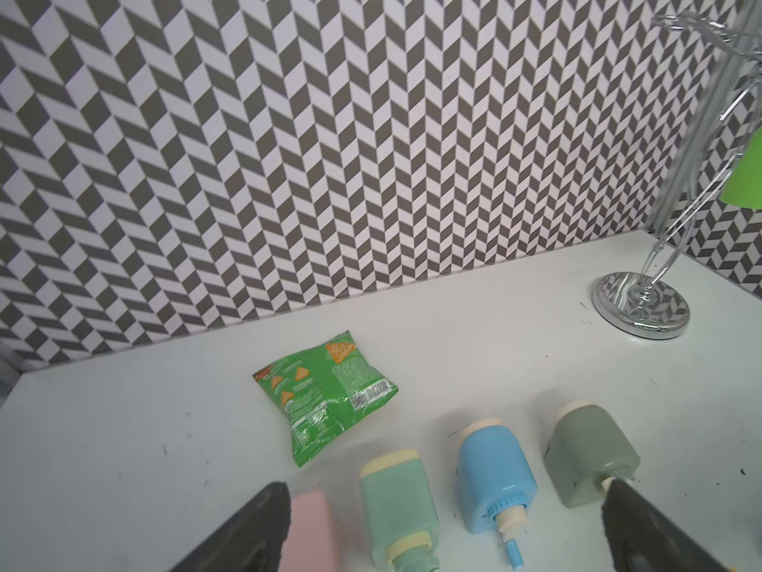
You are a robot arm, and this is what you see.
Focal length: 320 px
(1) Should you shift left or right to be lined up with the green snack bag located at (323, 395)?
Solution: left
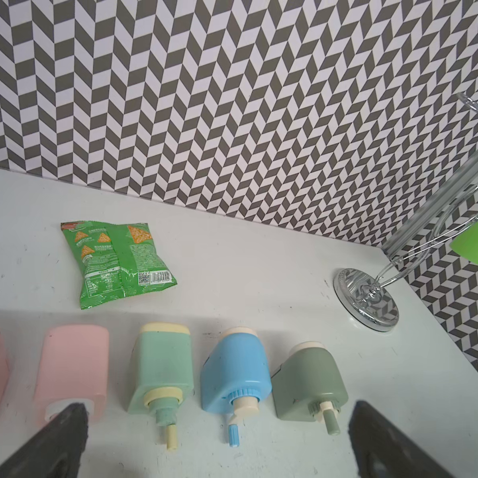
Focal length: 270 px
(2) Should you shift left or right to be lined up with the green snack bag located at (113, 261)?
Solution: left
